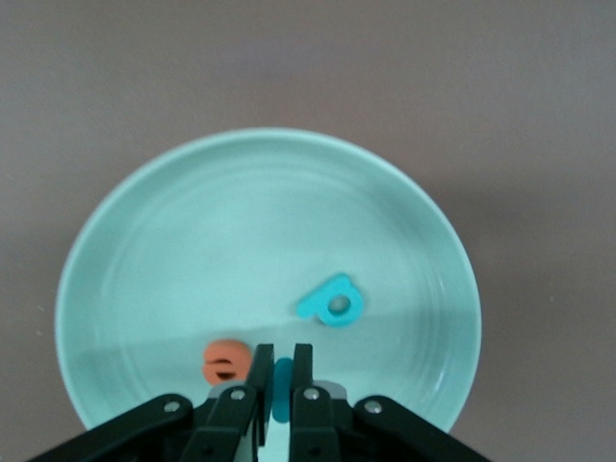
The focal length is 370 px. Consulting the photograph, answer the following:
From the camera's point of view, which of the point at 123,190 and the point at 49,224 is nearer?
the point at 123,190

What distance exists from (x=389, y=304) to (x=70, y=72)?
19.4 cm

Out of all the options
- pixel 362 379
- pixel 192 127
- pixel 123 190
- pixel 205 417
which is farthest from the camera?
pixel 362 379

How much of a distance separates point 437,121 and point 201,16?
123mm

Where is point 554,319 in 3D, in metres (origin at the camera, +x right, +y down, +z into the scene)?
(0.136, 0.048, 0.205)

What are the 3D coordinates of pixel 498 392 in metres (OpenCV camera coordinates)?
(0.108, 0.092, 0.212)

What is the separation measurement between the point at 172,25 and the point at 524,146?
0.596 feet

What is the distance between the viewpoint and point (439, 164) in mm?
188

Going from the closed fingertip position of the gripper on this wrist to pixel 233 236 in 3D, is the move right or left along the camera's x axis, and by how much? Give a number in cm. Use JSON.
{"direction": "left", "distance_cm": 2.8}

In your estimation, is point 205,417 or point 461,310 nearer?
point 205,417

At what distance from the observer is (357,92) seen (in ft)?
0.593

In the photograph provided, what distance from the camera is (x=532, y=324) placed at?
20.5cm

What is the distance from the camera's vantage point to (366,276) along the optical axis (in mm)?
193

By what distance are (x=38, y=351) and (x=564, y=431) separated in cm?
30.3

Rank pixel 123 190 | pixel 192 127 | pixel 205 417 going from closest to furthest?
pixel 205 417 < pixel 123 190 < pixel 192 127

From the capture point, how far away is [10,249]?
0.190 meters

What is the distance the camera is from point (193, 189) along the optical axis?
17.7cm

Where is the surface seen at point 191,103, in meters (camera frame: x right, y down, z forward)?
(-0.058, -0.063, 0.180)

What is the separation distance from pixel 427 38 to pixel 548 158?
0.086 m

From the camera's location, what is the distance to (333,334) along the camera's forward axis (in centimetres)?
19.9

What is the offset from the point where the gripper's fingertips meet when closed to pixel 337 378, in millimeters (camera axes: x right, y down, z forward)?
(26, 20, 39)

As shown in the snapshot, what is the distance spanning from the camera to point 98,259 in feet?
0.576

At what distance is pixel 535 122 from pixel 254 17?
0.147 metres

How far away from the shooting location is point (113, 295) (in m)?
0.187

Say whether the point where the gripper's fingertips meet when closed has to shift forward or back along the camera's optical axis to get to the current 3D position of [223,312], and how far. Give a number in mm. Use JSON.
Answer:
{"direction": "forward", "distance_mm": 32}

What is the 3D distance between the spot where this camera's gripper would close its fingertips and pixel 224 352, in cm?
4.8

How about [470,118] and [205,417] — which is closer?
[205,417]
